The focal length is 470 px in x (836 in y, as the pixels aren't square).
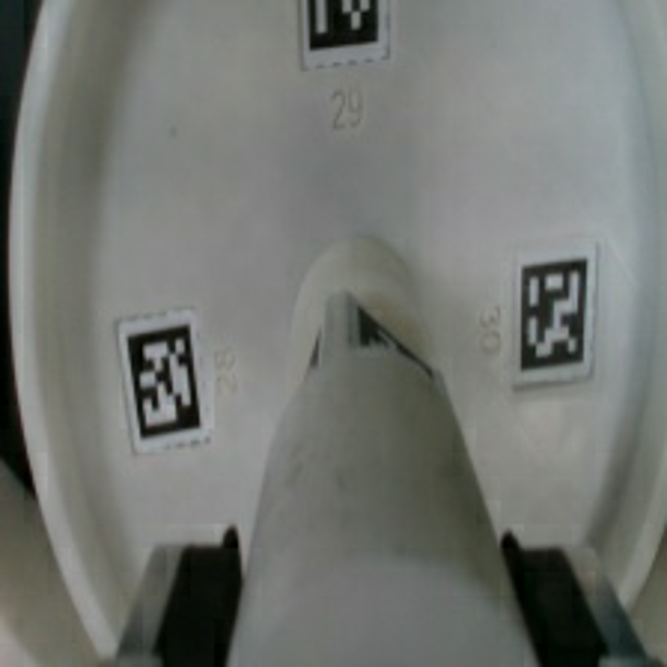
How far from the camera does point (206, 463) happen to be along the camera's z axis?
161 millimetres

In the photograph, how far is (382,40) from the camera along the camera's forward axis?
0.14 meters

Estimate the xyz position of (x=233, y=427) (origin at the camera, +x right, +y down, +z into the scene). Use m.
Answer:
(-0.035, 0.019, 0.159)

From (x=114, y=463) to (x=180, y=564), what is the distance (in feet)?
0.30

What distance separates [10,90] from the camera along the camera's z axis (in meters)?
0.14

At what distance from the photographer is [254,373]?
0.511 ft

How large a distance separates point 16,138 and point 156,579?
0.09 meters

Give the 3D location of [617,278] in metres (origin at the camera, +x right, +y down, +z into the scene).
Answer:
(0.089, -0.009, 0.151)

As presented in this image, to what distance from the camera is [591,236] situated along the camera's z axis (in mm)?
148

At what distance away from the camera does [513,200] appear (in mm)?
146

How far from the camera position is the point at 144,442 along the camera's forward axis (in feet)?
0.52

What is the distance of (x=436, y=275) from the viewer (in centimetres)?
15.0

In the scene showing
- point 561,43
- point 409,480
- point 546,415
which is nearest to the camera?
point 409,480

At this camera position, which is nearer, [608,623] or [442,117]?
[608,623]

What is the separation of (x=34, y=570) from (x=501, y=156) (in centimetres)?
16.8

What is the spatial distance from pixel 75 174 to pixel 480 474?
5.53 inches

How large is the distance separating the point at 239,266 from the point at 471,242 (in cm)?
7.4

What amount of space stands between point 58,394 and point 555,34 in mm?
165

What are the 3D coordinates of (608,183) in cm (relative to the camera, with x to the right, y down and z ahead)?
(8.3, -2.5, 14.6)

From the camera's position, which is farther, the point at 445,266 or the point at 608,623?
the point at 445,266

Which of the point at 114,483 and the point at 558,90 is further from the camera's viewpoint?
the point at 114,483

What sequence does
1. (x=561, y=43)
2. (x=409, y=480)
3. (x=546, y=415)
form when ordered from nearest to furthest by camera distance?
(x=409, y=480), (x=561, y=43), (x=546, y=415)

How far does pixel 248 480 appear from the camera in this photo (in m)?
0.16
